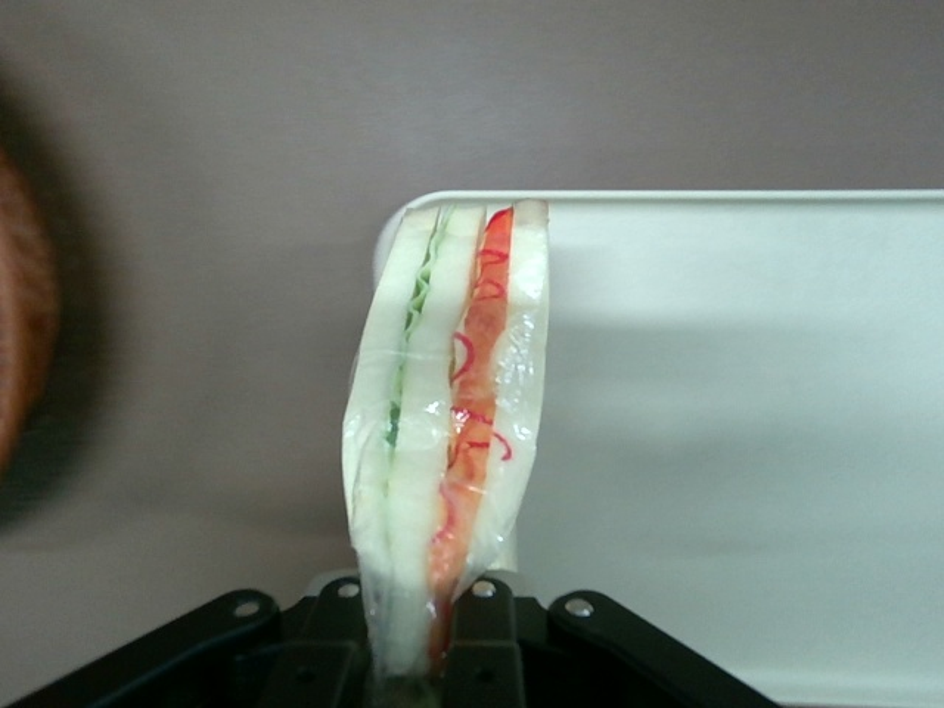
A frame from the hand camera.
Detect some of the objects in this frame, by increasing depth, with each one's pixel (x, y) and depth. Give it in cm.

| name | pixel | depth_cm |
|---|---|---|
| brown round object | [28, 288] | 24.0 |
| white tray | [741, 444] | 28.3 |

